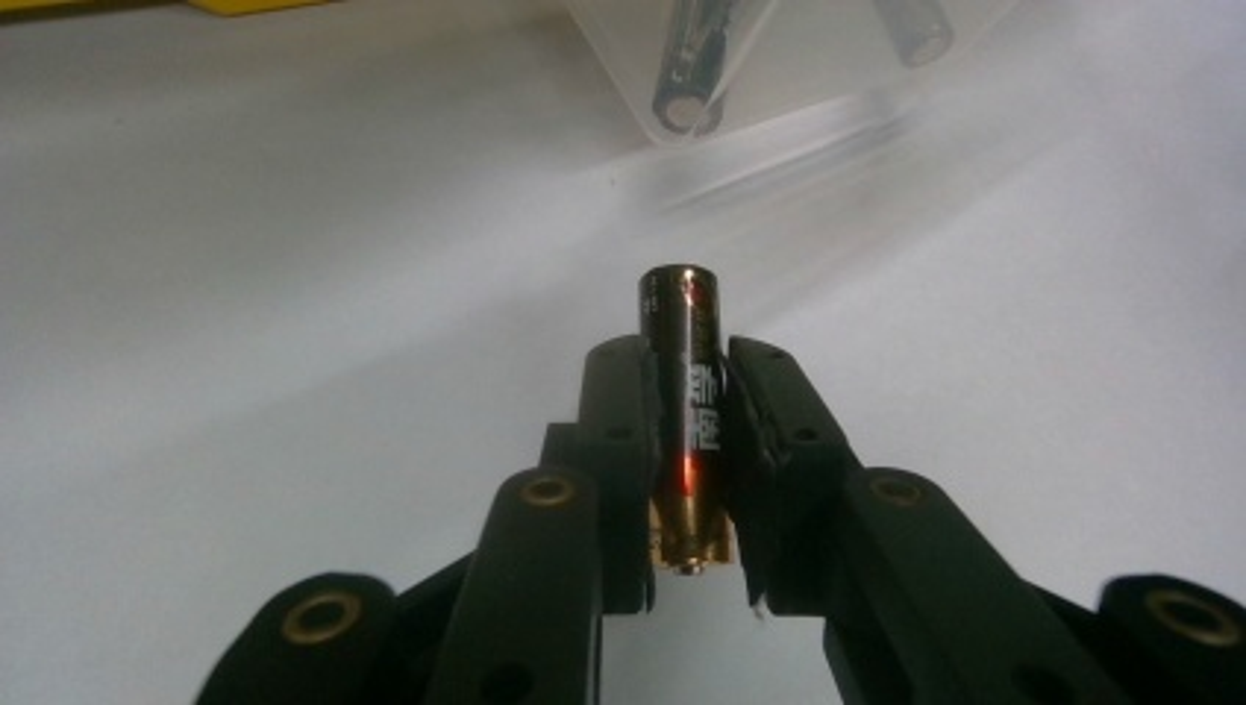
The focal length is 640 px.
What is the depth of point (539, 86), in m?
0.166
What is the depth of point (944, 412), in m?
0.169
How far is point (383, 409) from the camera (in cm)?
12.7
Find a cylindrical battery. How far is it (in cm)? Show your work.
Position in the image: (680, 286)
Opposite edges: (677, 265), (697, 570)
Size in the image = √((697 - 677)² + (570 - 265)²) = 306 px
Actual size ≈ 4.2 cm
Distance from the camera = focal length × actual size / size in the image = 640 × 4.2 / 306 = 8.8 cm
